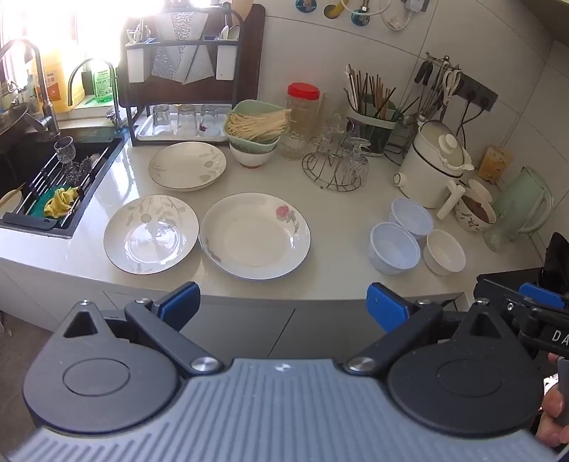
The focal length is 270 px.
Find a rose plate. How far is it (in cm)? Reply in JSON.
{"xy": [254, 236], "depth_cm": 50.4}
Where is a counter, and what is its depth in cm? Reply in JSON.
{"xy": [320, 213], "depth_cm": 58.6}
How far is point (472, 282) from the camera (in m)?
0.530
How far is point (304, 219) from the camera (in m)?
0.512
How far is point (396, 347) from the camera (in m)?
0.066
